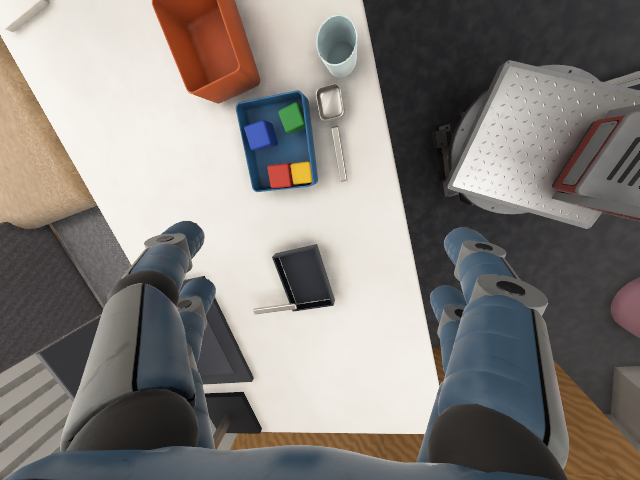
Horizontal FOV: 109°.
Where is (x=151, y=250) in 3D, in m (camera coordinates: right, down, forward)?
(-0.068, 0.004, 0.092)

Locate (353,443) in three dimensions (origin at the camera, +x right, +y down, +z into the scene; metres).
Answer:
(0.151, 0.920, 1.036)

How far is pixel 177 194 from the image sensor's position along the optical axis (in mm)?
513

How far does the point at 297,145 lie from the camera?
42.1 cm

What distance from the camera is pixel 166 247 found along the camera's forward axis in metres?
0.10

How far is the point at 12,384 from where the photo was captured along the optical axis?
1336 mm

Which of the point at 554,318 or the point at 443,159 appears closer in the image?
the point at 443,159

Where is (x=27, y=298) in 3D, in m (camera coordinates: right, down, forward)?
(-1.127, 0.225, 0.883)

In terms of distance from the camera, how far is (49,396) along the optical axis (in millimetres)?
1439

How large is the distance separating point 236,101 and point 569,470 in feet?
4.86

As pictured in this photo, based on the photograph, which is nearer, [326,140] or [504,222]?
[326,140]

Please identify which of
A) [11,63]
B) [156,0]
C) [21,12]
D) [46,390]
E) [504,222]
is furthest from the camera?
[46,390]

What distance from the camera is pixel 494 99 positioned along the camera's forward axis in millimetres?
728

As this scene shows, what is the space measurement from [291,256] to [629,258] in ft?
5.15

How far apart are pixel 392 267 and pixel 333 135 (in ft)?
0.92

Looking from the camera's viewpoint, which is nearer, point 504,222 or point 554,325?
point 504,222

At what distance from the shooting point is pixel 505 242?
3.679ft

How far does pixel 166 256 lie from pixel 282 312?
0.51m

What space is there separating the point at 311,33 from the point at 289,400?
33.75 inches

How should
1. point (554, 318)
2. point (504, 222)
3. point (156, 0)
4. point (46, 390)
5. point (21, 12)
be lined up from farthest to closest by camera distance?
point (46, 390), point (554, 318), point (504, 222), point (21, 12), point (156, 0)

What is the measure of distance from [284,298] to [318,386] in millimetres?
283

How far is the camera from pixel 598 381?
1.26m

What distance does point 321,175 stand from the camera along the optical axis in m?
0.44
